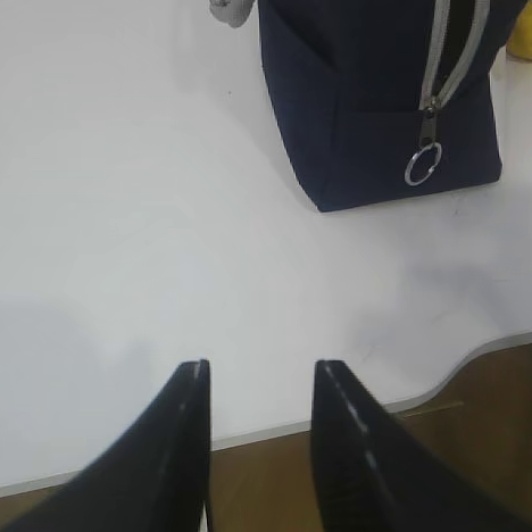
[request] How far laterally do the gripper fingers have to travel to be aligned with the bag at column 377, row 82 (centimeters)?
[reply] Right by 7 cm.
[request] From the tips of the fingers, how far forward along the approach axis is the bag (centimeters)?
[reply] About 26 cm.
[request] Is the zipper inside 20 cm of the manipulator's finger tips? (yes/no)
[reply] No.
[request] Vertically, in the gripper's view, how far is the bag from the jaws' center line (centimeters)?
[reply] Up by 5 cm.
